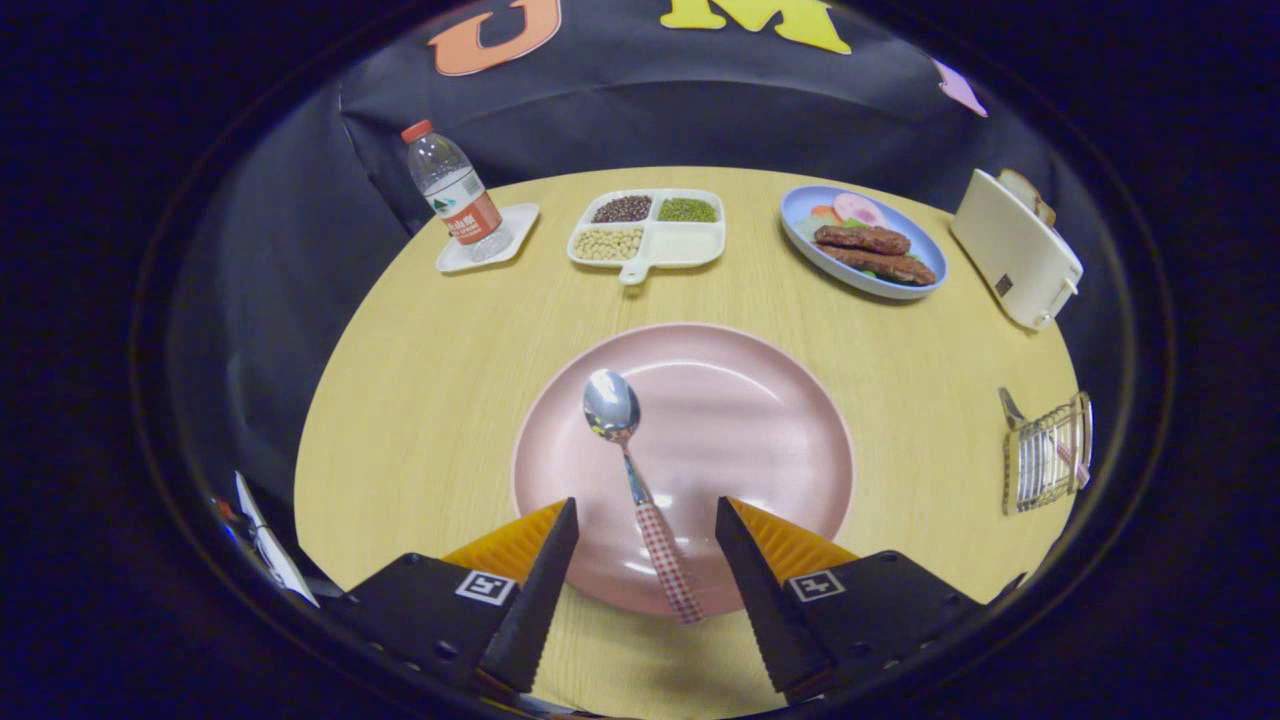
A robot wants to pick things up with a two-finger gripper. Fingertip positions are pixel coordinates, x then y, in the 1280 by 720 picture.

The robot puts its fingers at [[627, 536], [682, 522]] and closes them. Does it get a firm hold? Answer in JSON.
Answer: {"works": true}

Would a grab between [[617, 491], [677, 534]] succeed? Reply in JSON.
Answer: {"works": false, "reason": "finger_hits_object"}

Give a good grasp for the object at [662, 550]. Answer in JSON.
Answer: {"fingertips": [[617, 517], [672, 500]]}

